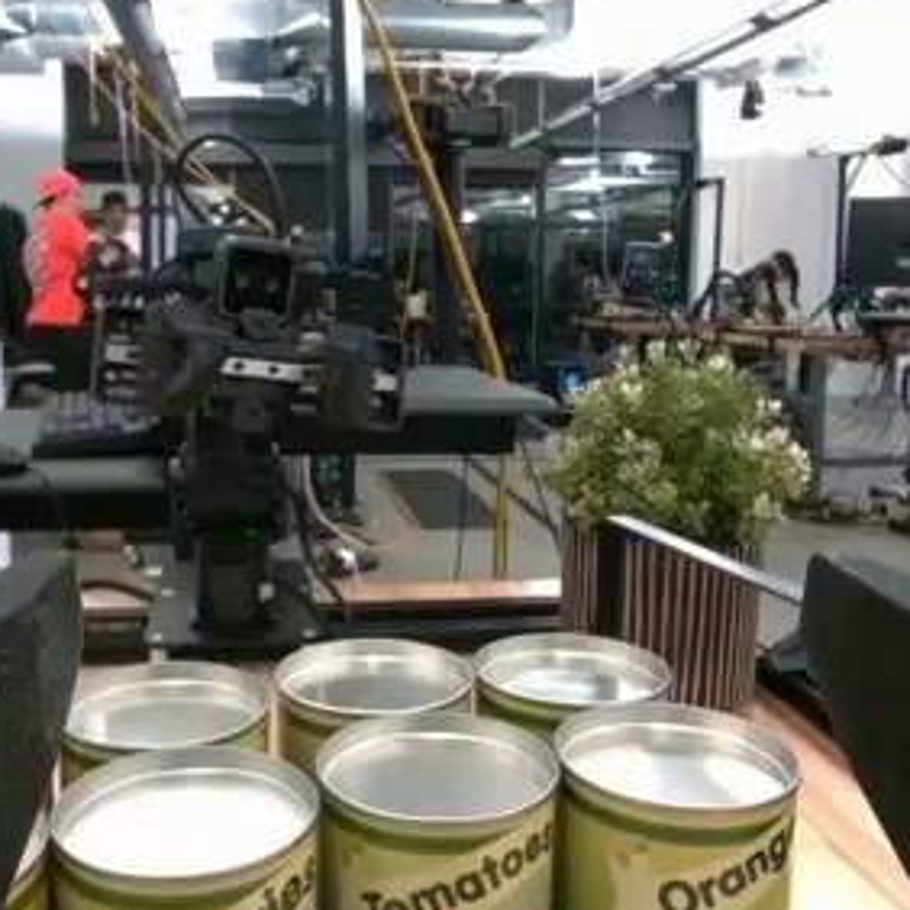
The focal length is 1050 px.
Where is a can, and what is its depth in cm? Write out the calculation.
Location: (185, 824)
Edges: (56, 864), (317, 864)
Apparent span = 317 - 56 = 261 px
Physical span ~ 6.3 cm
Depth = focal length * physical span / apparent span = 1050 * 6.3 / 261 = 25.3 cm
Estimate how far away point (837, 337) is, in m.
4.28
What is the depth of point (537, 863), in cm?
27.3
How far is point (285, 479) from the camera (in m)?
0.76
